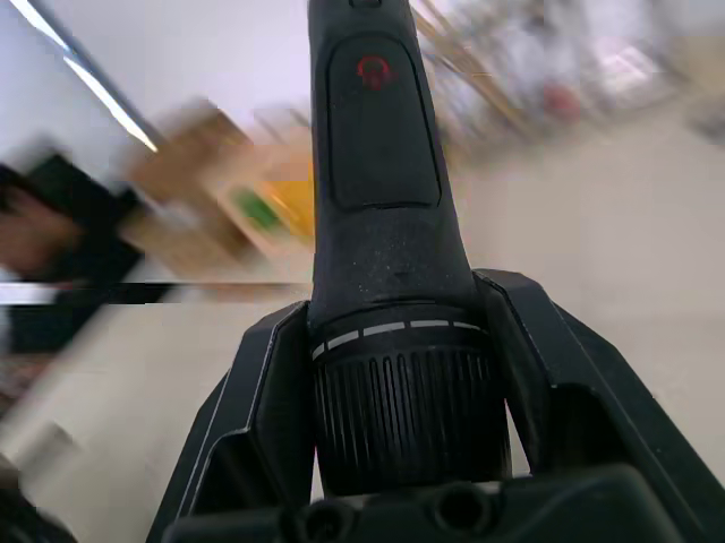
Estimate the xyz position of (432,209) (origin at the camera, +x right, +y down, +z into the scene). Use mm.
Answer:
(14, -11, 89)

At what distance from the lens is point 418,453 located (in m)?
0.070

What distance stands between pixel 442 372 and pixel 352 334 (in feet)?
0.054

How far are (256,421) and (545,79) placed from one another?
0.439 metres

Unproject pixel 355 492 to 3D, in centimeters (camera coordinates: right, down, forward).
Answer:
(-0.1, 3.6, 7.1)

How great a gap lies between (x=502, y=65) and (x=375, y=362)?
41.2 cm

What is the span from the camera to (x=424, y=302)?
0.256 feet

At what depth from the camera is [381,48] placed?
0.101 meters

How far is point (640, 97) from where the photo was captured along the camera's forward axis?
0.402 m

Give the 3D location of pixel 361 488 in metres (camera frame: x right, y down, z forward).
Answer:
(0.000, 0.036, 0.071)

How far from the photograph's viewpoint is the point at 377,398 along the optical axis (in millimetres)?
72

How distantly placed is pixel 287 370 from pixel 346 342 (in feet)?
0.036

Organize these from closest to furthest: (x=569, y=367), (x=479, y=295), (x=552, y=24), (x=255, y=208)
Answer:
1. (x=569, y=367)
2. (x=479, y=295)
3. (x=552, y=24)
4. (x=255, y=208)

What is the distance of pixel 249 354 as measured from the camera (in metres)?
0.075

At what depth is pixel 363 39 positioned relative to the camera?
102 millimetres

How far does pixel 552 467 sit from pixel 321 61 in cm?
9.3

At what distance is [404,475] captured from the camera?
0.227 feet

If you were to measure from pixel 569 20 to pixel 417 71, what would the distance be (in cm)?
35.8

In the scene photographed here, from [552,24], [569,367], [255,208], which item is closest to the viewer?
[569,367]

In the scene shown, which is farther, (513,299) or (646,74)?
(646,74)

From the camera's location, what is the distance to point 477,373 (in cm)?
7.5

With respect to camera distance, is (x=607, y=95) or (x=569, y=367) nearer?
(x=569, y=367)

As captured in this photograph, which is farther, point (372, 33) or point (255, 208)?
point (255, 208)
